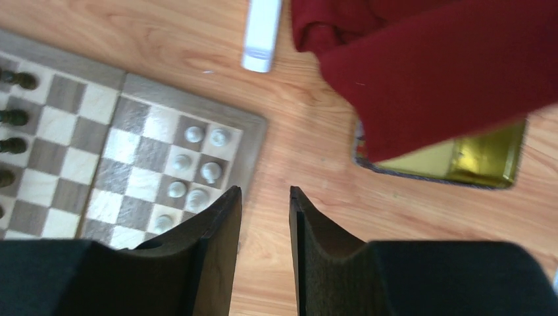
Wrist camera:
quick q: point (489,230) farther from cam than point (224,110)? yep
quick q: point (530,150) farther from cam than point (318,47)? yep
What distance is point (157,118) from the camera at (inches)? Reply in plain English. Somewhere near 10.8 inches.
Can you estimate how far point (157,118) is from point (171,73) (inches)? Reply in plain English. Just about 2.2 inches.
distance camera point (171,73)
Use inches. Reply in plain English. Approximately 11.7 inches.
